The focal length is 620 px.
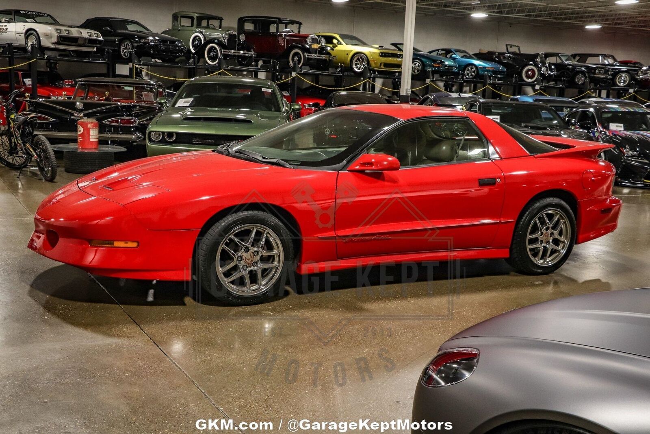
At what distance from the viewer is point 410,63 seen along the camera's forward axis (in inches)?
612

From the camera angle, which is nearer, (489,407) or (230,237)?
(489,407)

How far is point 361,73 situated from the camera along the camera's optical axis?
19.2m

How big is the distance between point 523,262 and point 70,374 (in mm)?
3383

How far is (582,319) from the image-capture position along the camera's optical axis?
6.91 ft

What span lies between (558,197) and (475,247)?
2.86 feet

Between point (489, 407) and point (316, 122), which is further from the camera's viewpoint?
point (316, 122)

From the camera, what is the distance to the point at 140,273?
3760mm

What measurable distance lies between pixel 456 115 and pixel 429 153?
1.38ft

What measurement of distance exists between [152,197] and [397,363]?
5.71 ft

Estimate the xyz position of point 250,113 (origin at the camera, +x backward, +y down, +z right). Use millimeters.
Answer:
(-8109, -1348, -979)

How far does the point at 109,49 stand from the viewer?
16719mm

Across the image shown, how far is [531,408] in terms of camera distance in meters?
1.71

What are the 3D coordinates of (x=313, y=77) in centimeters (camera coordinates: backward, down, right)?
(-2675, -599, -50)

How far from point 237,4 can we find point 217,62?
8310mm

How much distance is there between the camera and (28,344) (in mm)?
3336

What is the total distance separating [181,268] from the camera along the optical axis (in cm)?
383

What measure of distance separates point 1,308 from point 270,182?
5.99ft

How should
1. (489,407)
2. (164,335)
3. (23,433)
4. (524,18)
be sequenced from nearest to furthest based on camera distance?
(489,407)
(23,433)
(164,335)
(524,18)

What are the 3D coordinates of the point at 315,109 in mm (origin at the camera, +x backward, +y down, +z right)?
(-14414, -2489, -231)

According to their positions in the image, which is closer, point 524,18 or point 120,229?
point 120,229

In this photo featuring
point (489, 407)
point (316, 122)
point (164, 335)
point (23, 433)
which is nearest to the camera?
point (489, 407)

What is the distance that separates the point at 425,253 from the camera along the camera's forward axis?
4492 millimetres
